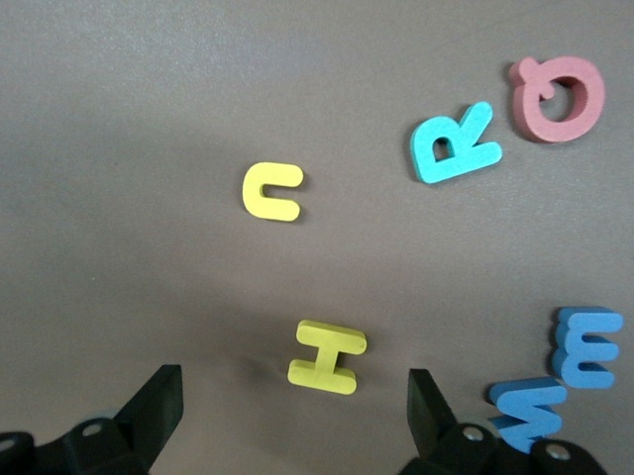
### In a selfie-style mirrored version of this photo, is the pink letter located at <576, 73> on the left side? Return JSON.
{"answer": "yes"}

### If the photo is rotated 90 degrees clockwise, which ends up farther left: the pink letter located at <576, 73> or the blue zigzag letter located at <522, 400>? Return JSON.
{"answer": "the blue zigzag letter"}

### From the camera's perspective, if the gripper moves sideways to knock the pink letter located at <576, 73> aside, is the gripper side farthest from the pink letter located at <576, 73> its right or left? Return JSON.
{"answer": "left"}

